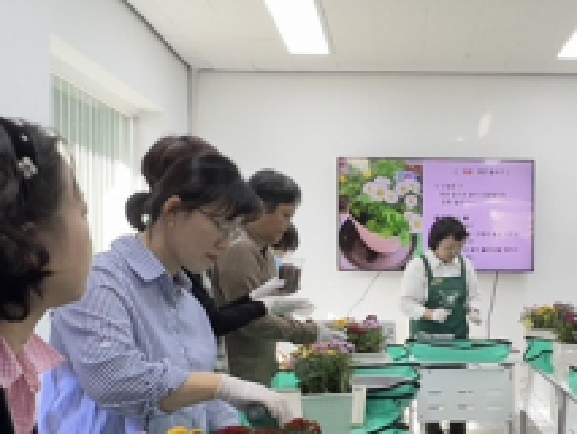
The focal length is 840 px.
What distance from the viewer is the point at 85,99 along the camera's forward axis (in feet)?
19.2

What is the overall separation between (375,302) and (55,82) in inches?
130

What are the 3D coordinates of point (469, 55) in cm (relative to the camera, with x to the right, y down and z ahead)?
(146, -128, 671)

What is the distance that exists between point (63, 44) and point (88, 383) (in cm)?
332

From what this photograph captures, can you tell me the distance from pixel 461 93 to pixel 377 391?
5.18m

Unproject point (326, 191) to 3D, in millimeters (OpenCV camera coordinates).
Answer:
(361, -215, 7428)

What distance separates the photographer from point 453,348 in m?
4.19

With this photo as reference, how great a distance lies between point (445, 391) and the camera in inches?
159

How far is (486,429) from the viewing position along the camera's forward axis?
6160 mm

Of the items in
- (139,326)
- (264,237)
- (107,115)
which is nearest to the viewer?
(139,326)

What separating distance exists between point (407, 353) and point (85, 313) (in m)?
2.41

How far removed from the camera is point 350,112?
7.46 metres

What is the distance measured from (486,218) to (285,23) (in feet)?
7.97

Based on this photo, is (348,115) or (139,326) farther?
(348,115)

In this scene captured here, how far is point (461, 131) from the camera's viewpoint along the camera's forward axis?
7.35 metres

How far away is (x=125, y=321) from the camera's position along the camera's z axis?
1779mm

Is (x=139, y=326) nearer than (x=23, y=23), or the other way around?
(x=139, y=326)

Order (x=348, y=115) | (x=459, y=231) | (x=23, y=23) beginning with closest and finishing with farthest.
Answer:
(x=23, y=23) → (x=459, y=231) → (x=348, y=115)

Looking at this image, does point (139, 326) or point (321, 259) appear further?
point (321, 259)

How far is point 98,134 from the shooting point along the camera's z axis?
6140mm

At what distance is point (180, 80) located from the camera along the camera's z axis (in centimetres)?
728

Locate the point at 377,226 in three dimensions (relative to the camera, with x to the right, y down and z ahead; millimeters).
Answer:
(795, 85, 7304)

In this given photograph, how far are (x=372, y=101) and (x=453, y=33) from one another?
147 centimetres
